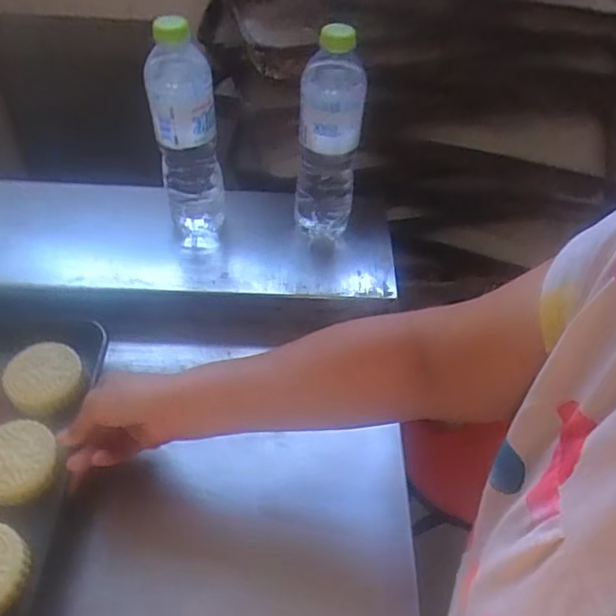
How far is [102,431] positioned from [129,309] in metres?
0.17

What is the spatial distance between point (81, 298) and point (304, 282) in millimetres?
236

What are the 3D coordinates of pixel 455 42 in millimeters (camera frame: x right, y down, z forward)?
(181, -326, 714)

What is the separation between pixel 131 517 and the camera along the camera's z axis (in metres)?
0.51

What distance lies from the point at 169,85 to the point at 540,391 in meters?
0.42

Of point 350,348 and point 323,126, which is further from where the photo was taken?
point 323,126

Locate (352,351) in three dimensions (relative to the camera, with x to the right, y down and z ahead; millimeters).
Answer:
(34, 33, 440)

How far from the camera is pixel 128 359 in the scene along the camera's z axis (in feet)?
2.02

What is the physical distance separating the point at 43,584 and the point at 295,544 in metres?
0.21

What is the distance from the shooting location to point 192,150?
0.59m

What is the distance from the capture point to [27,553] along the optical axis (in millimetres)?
460

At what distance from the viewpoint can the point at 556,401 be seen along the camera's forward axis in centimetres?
29.2

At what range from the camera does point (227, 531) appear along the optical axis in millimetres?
521

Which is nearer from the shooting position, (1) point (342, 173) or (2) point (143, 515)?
(2) point (143, 515)

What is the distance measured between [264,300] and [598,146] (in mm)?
567

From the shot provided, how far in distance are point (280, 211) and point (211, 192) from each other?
9.5cm

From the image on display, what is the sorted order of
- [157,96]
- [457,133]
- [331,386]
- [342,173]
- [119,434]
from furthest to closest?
[457,133], [342,173], [157,96], [119,434], [331,386]

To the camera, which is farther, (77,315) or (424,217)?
(424,217)

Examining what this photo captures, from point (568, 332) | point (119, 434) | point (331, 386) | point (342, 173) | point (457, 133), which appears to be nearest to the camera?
point (568, 332)

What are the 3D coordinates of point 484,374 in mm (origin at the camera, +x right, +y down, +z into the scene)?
(108, 40, 355)

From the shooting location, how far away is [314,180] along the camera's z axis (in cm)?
61.7

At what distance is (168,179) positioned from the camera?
2.055ft

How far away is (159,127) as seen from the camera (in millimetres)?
564
